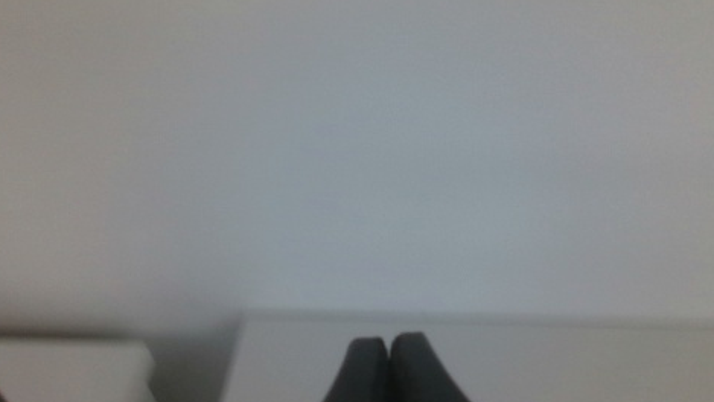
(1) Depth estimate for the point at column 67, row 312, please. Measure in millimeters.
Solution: 689 mm.
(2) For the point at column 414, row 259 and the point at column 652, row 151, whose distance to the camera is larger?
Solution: The point at column 414, row 259.
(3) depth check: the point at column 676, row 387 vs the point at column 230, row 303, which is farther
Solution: The point at column 230, row 303.
